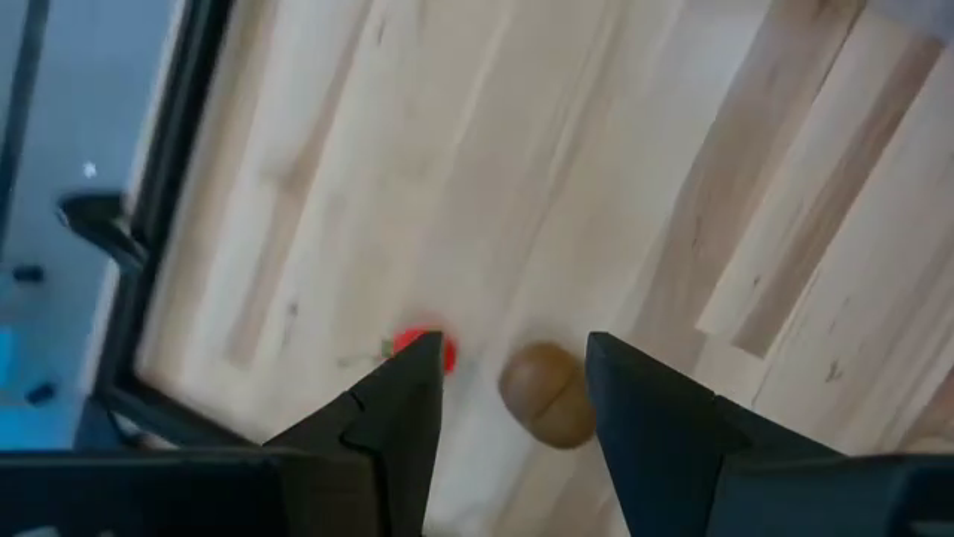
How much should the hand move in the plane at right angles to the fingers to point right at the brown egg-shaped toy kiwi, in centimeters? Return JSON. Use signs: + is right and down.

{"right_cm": 2.4, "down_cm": 9.9}

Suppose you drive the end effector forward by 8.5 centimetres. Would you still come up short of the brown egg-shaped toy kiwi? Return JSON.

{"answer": true}

